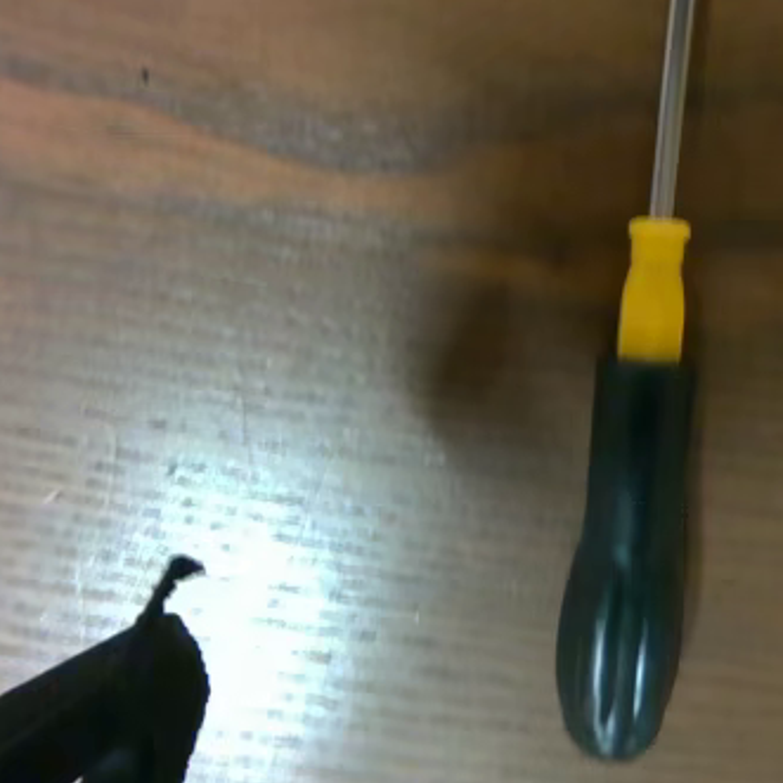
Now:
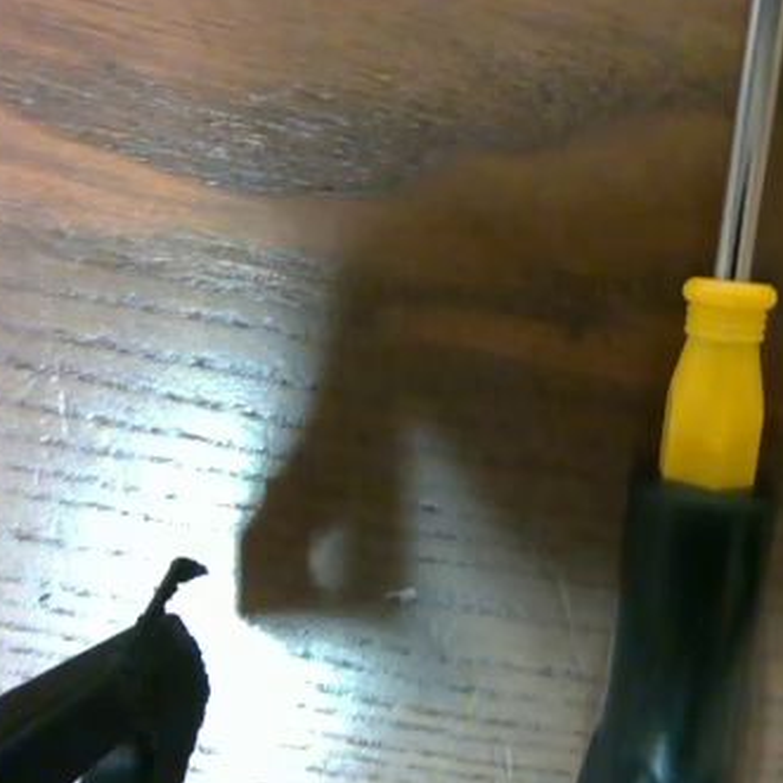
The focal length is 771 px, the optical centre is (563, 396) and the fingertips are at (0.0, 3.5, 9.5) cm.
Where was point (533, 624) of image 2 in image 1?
[531, 482]
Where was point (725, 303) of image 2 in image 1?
[655, 233]
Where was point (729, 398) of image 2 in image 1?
[661, 301]
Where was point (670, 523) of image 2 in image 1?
[625, 387]
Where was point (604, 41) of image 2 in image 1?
[571, 65]
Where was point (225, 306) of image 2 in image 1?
[310, 251]
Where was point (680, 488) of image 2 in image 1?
[630, 362]
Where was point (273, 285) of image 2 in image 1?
[344, 235]
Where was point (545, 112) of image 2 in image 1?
[532, 113]
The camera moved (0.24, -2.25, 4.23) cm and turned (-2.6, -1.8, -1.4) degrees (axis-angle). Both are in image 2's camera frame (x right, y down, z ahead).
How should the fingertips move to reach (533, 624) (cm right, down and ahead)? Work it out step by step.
Same point in image 1: (531, 482)
Lens distortion: small
With the camera's turn undone = (531, 482) rotated by (2.6, 1.8, 1.4) degrees = (554, 446)
Shift in y = 446 - 624 = -178 px
Pixels from centre = 446 - 396 = 50 px
Depth = (focal length * move down - pixels from centre * move ahead) / shift = (771 * (-2.25) - 50 * 4.23) / (-178) = (-1734.75 - 211.5) / (-178) = -1946.25 / (-178) = 10.9 cm
Right of the camera = (x - centre x) * depth / focal length = (533 - 563) * 10.9 / 771 = -0.4 cm
Down from the camera = (y - centre y) * depth / focal length = (624 - 396) * 10.9 / 771 = 3.2 cm
Offset = (right, down, depth) - fingertips = (-0.4, 3.2, 10.9) - (0.0, 3.5, 9.5) = (-0.4, -0.3, 1.4) cm
Would closing now pinch that exact spot? maybe
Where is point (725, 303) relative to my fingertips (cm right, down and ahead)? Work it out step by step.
Same point in image 1: (655, 233)
Lens distortion: small
With the camera's turn undone = (655, 233) rotated by (2.6, 1.8, 1.4) degrees = (685, 198)
Shift in y = 198 - 303 = -105 px
Pixels from centre = 198 - 396 = -198 px
Depth = (focal length * move down - pixels from centre * move ahead) / shift = (771 * (-2.25) - (-198) * 4.23) / (-105) = (-1734.75 - (-837.54)) / (-105) = -897.21 / (-105) = 8.5 cm
Right of the camera = (x - centre x) * depth / focal length = (725 - 563) * 8.5 / 771 = 1.8 cm
Down from the camera = (y - centre y) * depth / focal length = (303 - 396) * 8.5 / 771 = -1.0 cm
Offset = (right, down, depth) - fingertips = (1.8, -1.0, 8.5) - (0.0, 3.5, 9.5) = (1.8, -4.5, -1.0) cm
Would closing now pinch that exact spot? no
